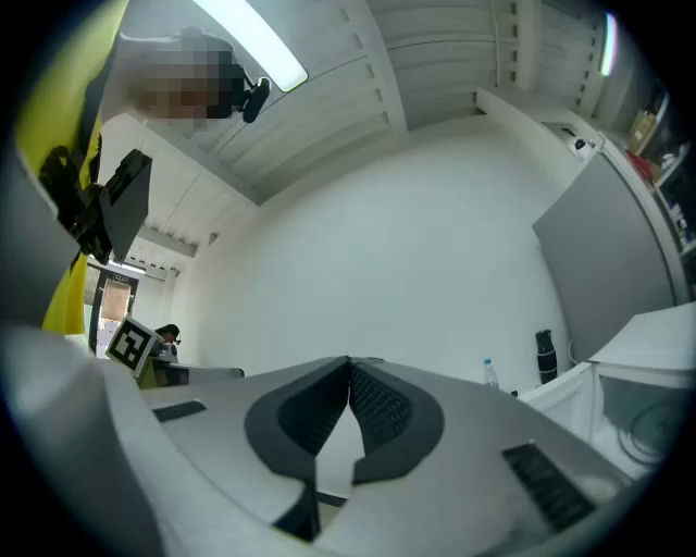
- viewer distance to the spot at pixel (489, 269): 68.1 cm
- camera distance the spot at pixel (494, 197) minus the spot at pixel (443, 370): 11.6 cm
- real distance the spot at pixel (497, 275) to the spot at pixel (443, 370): 53.5 cm
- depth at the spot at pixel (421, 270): 81.7 cm
